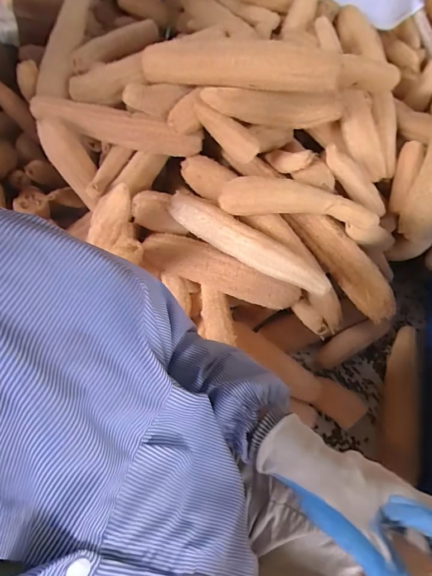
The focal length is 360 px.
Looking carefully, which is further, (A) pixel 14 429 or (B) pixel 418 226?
(B) pixel 418 226

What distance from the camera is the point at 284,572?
1.385 feet

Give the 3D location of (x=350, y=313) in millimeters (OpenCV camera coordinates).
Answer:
(366, 69, 977)

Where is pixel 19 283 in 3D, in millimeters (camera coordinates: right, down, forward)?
(-116, -2, 213)

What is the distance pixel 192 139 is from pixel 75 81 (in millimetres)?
375

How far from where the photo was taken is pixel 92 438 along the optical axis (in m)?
0.222

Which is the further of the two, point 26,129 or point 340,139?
point 26,129

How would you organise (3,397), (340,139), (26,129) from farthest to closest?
1. (26,129)
2. (340,139)
3. (3,397)

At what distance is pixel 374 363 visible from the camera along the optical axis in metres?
1.013

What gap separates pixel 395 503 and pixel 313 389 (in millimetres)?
544

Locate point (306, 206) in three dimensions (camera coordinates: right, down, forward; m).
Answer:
(0.189, -0.171, 0.753)

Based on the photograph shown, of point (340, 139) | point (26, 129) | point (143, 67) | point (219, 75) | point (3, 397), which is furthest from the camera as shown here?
point (26, 129)

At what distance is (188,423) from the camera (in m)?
0.318

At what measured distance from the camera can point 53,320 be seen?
22.2 centimetres

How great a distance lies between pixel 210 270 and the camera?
2.584 feet

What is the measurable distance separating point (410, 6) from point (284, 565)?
1689mm

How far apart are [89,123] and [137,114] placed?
12.2 centimetres

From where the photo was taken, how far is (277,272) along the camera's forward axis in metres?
0.731

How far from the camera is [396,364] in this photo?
3.217 feet

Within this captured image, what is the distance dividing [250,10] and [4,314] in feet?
3.831

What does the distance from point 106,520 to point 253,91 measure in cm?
78.0

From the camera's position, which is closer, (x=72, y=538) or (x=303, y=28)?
(x=72, y=538)

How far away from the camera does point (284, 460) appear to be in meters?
0.309
